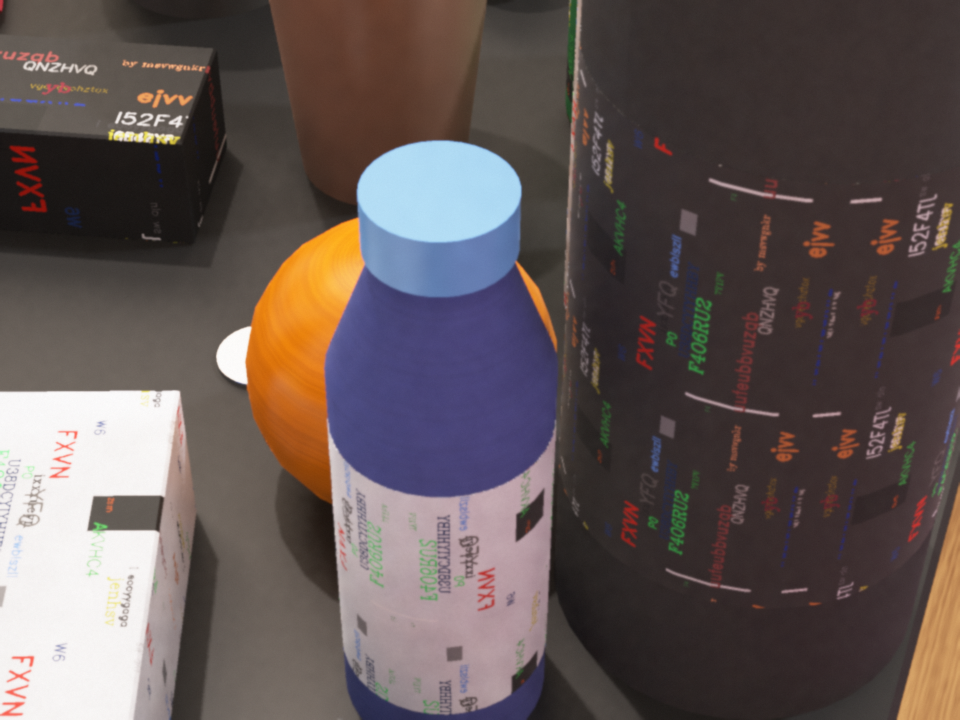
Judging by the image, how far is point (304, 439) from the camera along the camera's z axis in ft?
1.453

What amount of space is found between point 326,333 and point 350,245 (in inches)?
1.02

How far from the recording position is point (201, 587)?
463 millimetres

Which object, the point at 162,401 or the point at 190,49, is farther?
the point at 190,49

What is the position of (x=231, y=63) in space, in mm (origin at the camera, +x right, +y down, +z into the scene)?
(-82, -98, 627)

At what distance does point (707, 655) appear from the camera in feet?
1.383

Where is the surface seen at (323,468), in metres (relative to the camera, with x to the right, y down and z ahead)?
(-0.037, 0.025, 0.446)

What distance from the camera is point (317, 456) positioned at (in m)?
0.444

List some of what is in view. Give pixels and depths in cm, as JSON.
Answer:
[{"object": "bottle", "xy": [442, 445], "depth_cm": 36.0}]

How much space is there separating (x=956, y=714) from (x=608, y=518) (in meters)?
1.108

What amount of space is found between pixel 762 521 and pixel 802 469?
0.017m

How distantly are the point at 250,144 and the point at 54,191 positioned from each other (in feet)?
0.232

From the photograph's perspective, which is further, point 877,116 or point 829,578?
point 829,578

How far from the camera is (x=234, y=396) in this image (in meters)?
0.512

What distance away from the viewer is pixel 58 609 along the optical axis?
0.402 meters

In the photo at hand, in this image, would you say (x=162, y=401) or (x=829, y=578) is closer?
(x=829, y=578)

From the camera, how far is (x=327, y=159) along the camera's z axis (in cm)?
56.4

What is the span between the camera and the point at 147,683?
1.316 ft
